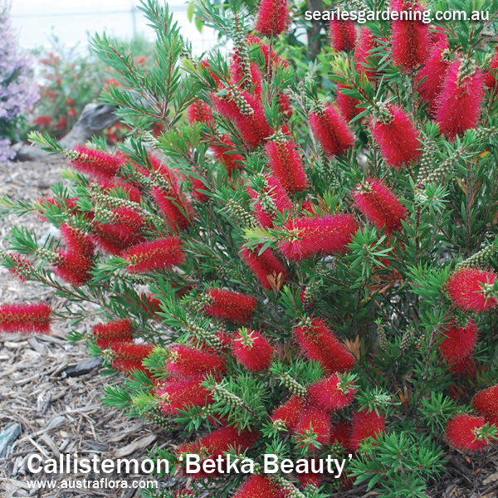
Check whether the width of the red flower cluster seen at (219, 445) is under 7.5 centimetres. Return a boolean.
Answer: true
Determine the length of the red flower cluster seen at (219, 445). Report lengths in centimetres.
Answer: about 10 centimetres
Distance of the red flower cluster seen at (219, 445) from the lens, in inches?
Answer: about 39 inches
